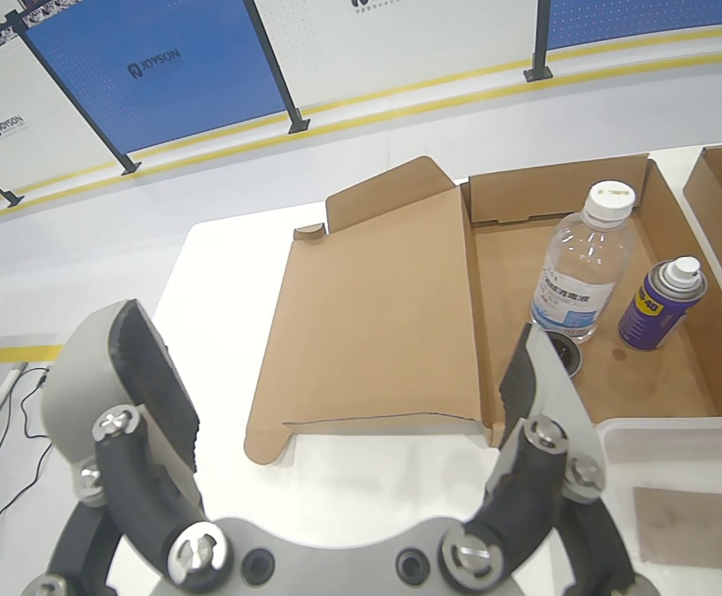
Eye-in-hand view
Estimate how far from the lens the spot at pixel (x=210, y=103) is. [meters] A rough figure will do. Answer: The range from the camera to the spot at pixel (x=210, y=103) is 2.4m.
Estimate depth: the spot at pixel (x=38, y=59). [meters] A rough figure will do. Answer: Looking through the camera, the spot at pixel (x=38, y=59) is about 2.2m away.
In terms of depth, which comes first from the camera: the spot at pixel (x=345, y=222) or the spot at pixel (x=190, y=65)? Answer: Comparing the spot at pixel (x=345, y=222) with the spot at pixel (x=190, y=65), the nearer to the camera is the spot at pixel (x=345, y=222).
